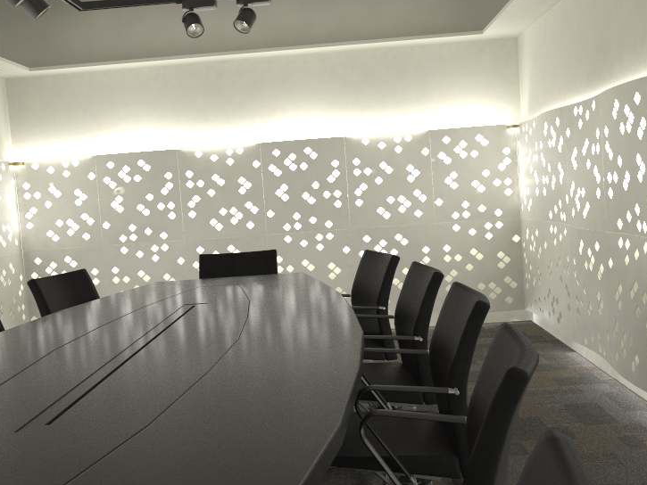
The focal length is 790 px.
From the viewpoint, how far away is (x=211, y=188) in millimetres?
5619

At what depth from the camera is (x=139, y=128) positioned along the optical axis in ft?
18.8

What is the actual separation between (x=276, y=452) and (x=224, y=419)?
0.73ft

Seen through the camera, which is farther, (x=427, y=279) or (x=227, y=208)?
(x=227, y=208)

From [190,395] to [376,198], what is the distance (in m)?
4.09

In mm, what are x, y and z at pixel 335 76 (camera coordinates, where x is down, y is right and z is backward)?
(-1191, 82, -5685)

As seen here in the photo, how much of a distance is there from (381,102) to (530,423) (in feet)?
9.65

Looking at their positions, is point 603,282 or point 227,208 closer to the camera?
point 603,282

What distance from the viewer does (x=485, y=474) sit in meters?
1.26

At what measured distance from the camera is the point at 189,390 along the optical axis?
5.40 ft

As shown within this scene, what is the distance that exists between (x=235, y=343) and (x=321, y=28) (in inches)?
156

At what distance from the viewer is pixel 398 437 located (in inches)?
82.7

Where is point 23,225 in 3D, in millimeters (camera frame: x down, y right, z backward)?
(-126, -2172, -5662)

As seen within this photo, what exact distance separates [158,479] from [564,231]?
382 centimetres

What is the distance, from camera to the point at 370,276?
3588 millimetres

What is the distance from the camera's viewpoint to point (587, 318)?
4.22m

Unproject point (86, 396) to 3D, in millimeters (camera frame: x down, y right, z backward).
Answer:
(326, -502, -1655)

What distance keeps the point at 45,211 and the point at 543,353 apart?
3.54m

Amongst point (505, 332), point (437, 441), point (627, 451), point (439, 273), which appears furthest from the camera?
point (627, 451)

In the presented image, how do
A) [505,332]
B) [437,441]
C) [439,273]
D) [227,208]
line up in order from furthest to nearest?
[227,208], [439,273], [437,441], [505,332]

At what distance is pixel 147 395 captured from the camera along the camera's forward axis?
5.33ft

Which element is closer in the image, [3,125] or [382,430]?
[382,430]

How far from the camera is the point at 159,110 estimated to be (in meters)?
5.73
